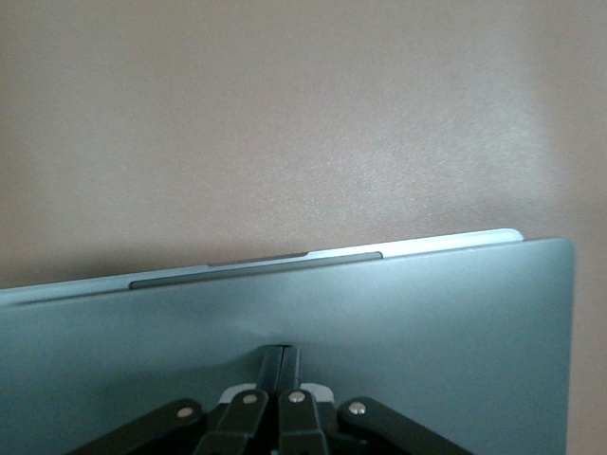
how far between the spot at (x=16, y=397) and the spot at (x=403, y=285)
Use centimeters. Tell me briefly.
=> The vector from the spot at (x=16, y=397) to the spot at (x=403, y=285) has a length of 17.9cm.
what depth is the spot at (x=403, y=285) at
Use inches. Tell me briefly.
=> The distance between the lens and the spot at (x=403, y=285) is 6.5in.
